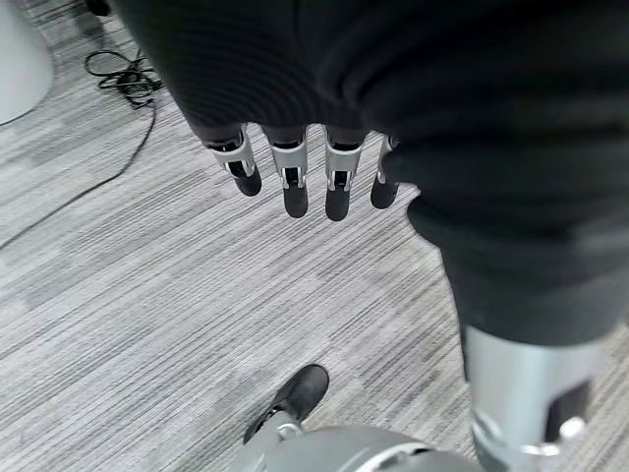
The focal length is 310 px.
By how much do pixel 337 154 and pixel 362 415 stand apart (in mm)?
528

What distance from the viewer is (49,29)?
2.450 ft

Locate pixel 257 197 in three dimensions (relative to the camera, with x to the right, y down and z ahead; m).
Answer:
(-0.137, -0.128, 0.664)

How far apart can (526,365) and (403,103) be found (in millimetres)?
78

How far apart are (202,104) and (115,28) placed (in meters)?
1.01

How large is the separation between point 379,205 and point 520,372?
0.378ft

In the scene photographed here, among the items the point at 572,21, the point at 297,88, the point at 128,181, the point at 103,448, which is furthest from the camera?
the point at 128,181

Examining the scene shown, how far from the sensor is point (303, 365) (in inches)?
22.21

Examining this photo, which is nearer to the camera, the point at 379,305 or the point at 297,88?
the point at 297,88

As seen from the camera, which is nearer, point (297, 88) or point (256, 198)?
point (297, 88)

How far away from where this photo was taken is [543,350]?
0.269ft

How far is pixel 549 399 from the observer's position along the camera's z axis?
0.283 feet

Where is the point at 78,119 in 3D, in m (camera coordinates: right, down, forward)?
(-0.543, -0.307, 0.675)

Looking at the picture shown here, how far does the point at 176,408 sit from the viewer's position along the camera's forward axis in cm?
52.5

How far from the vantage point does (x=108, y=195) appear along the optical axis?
63.0 cm

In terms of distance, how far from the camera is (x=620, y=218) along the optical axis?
60mm

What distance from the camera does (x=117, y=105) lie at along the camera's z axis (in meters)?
0.70

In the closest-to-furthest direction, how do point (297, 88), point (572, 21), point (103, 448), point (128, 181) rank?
point (572, 21)
point (297, 88)
point (103, 448)
point (128, 181)

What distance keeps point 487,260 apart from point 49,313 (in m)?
0.73

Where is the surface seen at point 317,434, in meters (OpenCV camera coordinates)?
(0.000, 0.144, 0.241)

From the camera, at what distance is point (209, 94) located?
77 millimetres

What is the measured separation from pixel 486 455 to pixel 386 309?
509 mm

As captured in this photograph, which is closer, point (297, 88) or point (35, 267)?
point (297, 88)
